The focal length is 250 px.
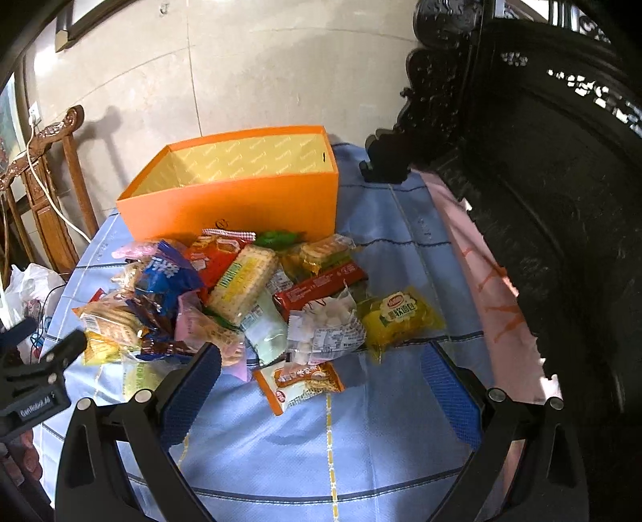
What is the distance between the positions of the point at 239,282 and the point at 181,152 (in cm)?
37.3

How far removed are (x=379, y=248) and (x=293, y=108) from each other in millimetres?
356

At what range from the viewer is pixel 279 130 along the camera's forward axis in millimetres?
421

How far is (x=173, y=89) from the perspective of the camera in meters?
0.359

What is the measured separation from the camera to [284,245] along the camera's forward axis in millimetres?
328

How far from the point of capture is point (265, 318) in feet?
0.817

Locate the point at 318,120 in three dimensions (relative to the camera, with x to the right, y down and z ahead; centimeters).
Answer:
(-1.0, -33.5, 47.2)

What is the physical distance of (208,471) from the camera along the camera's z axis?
0.565 feet

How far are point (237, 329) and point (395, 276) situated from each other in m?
0.227

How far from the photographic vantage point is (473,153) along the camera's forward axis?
37.1cm

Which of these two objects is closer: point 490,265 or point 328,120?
point 490,265

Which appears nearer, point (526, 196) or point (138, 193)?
point (526, 196)

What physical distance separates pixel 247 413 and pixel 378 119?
0.585 metres

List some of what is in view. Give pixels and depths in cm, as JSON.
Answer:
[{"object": "blue tablecloth", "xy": [361, 442], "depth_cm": 20.4}, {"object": "yellow bread packet", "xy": [399, 317], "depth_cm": 24.8}, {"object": "open orange box", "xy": [241, 201], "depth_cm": 30.8}, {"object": "small orange packet", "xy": [299, 386], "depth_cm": 22.0}, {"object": "pink cloth", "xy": [490, 281], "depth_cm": 33.8}]

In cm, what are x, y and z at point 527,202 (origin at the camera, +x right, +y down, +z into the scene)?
(30.9, -10.6, 26.9)

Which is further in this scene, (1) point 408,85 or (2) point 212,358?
(1) point 408,85

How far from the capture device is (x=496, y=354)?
0.264m

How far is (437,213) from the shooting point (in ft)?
1.442
